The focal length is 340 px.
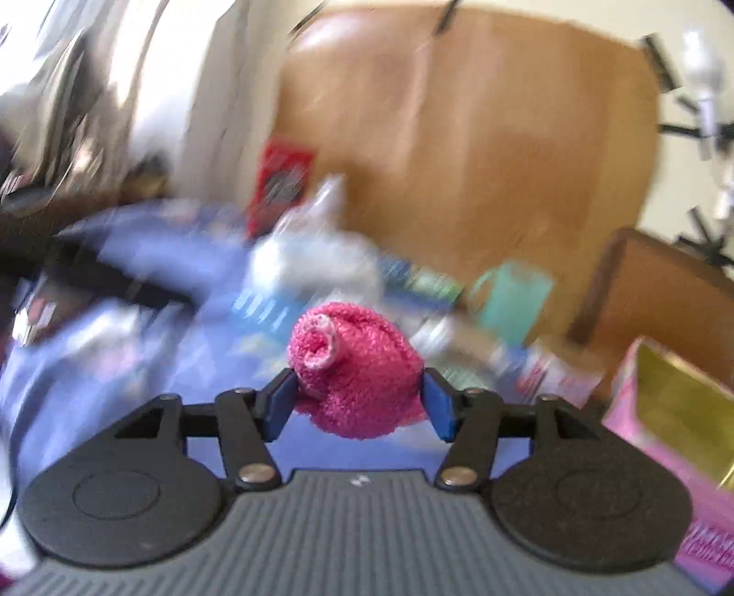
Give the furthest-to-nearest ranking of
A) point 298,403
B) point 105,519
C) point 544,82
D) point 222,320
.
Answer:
point 544,82, point 222,320, point 298,403, point 105,519

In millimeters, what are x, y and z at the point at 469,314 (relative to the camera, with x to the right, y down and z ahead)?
(182, 29, 528)

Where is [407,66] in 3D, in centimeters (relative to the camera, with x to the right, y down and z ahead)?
(9.9, -43.5, 54.2)

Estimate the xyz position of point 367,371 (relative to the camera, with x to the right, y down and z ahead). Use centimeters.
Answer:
(0.4, 2.7, 12.3)

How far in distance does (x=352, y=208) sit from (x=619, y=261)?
1.649 feet

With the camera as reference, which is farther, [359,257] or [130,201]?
[130,201]

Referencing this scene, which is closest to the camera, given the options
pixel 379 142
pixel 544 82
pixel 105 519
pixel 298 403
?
pixel 105 519

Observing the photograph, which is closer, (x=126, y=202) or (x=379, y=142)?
(x=379, y=142)

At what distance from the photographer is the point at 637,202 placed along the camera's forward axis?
15.64 inches

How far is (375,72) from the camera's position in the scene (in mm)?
575

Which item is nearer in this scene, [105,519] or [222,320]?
[105,519]

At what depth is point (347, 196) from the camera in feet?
2.205

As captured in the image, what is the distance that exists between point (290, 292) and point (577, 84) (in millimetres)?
556

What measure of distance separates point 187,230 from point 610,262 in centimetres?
72.4

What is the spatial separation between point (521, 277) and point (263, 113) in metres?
0.691

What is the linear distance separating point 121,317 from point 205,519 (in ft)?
1.002

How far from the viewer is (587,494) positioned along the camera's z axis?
0.043 metres

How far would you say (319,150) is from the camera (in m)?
0.680

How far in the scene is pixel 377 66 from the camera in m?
0.570

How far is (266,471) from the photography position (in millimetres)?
58

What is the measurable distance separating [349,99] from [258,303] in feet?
1.573

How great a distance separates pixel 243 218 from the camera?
68.9 centimetres

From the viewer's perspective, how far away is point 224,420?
77 millimetres
